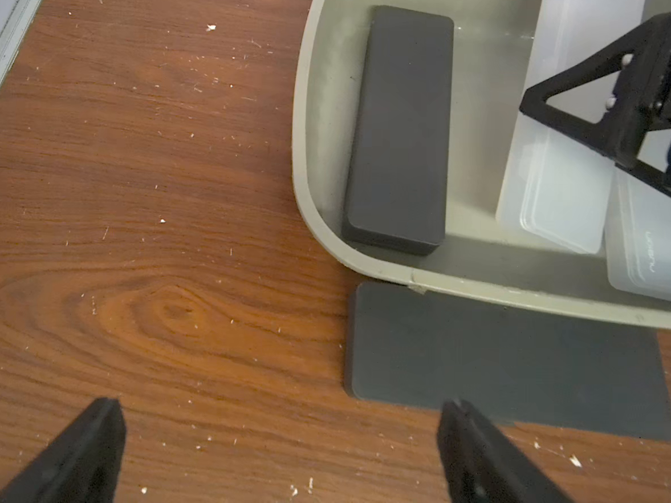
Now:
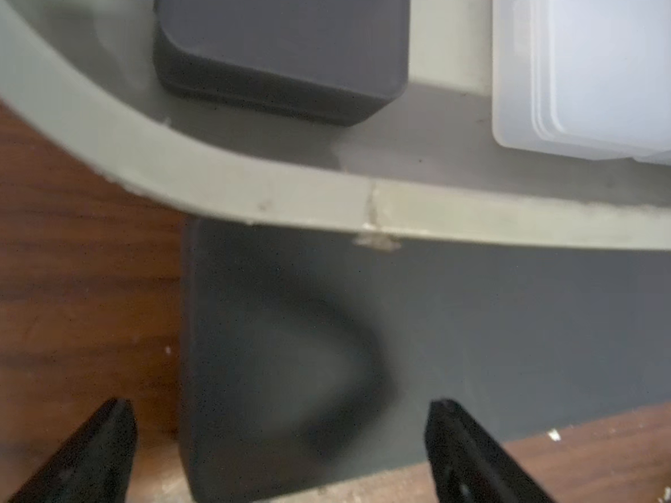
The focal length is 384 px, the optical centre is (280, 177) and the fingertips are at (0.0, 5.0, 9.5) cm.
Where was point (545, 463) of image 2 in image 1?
[567, 479]
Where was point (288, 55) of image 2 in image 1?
[393, 227]
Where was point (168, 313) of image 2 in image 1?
[342, 330]
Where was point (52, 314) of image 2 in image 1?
[299, 321]
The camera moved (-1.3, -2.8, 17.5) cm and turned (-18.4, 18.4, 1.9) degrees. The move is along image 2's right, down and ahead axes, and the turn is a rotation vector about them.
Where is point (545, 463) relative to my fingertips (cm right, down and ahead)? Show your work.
Match in image 1: (567, 479)
Lens distortion: small
Corrected for the turn = (567, 479) rotated by (18.4, -18.4, -1.9) degrees = (386, 283)
Disparity in y = 283 - 463 = -180 px
Pixels from centre = 283 - 177 = 106 px
Depth = (focal length * move down - pixels from centre * move ahead) / disparity = (384 * (-2.8) - 106 * 17.5) / (-180) = (-1075.2 - 1855) / (-180) = -2930.2 / (-180) = 16.3 cm
Right of the camera ~ 11.3 cm
Down from the camera ~ 11.4 cm
Offset = (right, down, depth) - fingertips = (11.3, 11.4, 16.3) - (0.0, 5.0, 9.5) = (11.3, 6.4, 6.8) cm
Between the fingers? no
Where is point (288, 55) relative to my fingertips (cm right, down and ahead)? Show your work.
Match in image 1: (393, 227)
Lens distortion: small, but non-square pixels can throw off triangulation
Depth by eye ~ 9.7 cm
Right of the camera ~ 0.2 cm
Down from the camera ~ -2.9 cm
Offset = (right, down, depth) - fingertips = (0.2, -2.9, 9.7) - (0.0, 5.0, 9.5) = (0.2, -7.9, 0.2) cm
Between the fingers? no
